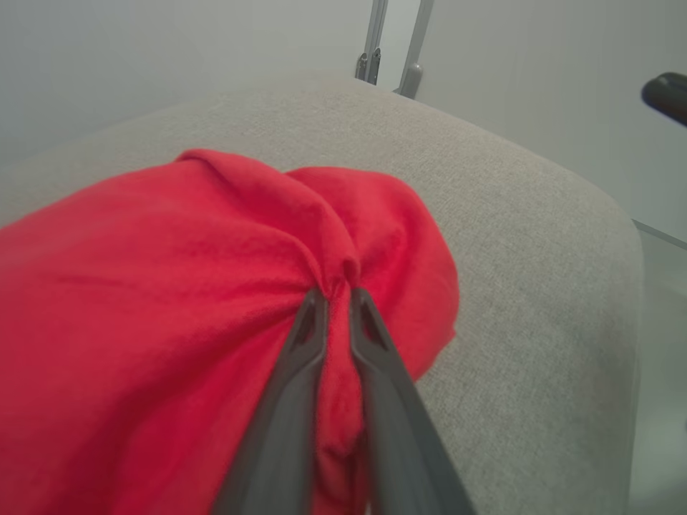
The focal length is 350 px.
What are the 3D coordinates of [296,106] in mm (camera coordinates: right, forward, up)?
(-56, 427, 180)

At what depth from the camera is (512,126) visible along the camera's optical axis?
2.656 ft

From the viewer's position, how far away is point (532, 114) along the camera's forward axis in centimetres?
75.3

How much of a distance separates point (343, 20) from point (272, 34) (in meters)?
0.224

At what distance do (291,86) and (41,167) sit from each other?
0.305 m

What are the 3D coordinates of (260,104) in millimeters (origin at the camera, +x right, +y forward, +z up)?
(-98, 423, 181)

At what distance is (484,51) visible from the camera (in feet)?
2.683

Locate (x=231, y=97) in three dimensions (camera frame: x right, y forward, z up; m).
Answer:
(-0.135, 0.432, 0.194)

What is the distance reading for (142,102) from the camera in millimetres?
593

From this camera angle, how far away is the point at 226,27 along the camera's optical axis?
655 mm

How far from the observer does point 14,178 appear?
264mm

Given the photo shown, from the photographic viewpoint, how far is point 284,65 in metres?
0.777

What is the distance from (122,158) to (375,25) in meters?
0.872

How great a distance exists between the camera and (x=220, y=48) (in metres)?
0.668

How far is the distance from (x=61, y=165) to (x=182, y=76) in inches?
17.31

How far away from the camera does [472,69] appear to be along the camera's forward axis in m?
0.852

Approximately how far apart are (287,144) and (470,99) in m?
0.717
